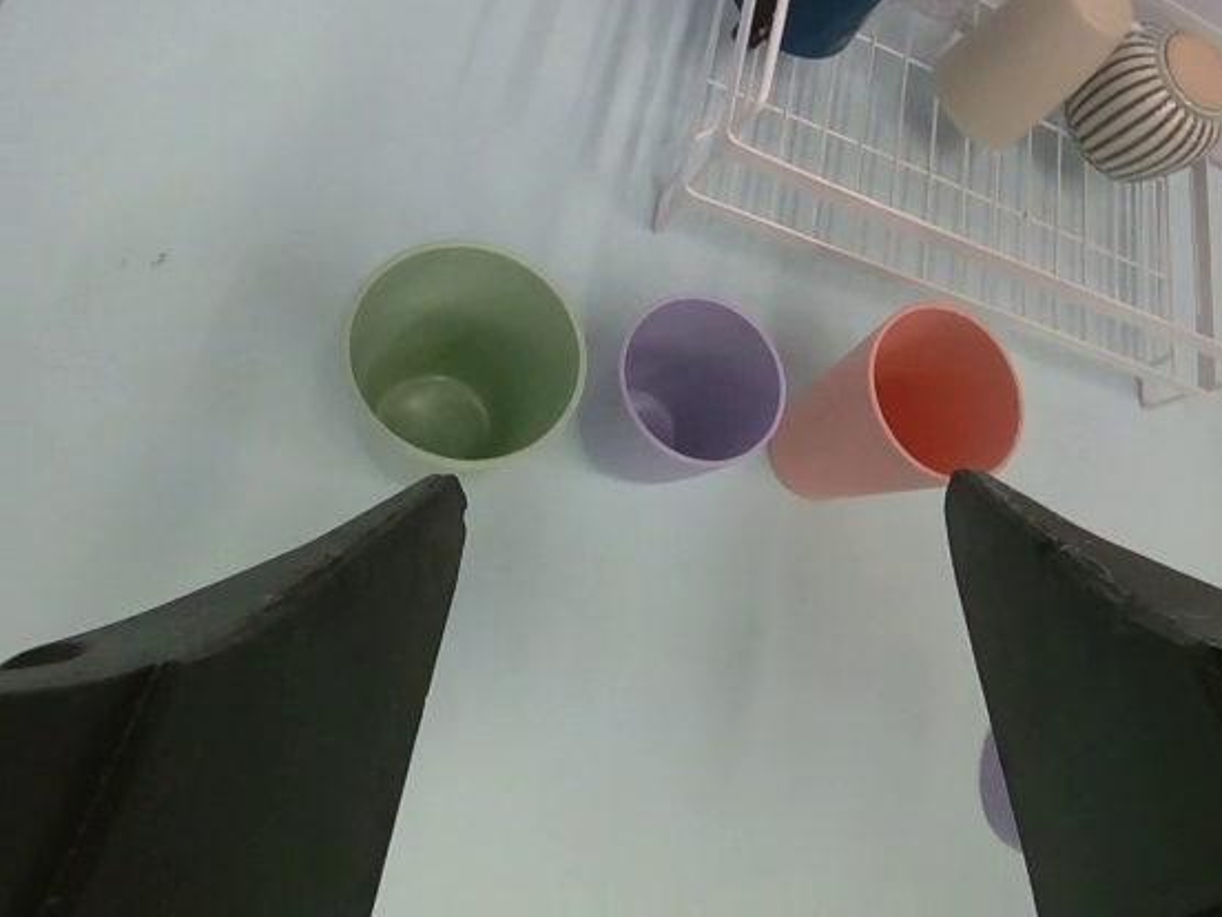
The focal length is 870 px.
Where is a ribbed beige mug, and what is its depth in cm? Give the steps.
Position in the image: (1043, 43)
Edge pixels: (998, 8), (1072, 90)
Size in pixels = sqrt((1072 - 998)**2 + (90 - 8)**2) = 110 px
Real size ~ 6.8 cm
Depth = focal length * real size / size in pixels = 870 * 6.8 / 110 = 53.8 cm
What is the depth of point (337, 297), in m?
0.423
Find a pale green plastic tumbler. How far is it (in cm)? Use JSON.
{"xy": [468, 357], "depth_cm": 41.2}
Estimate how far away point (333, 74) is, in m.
0.454
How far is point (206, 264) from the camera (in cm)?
40.3
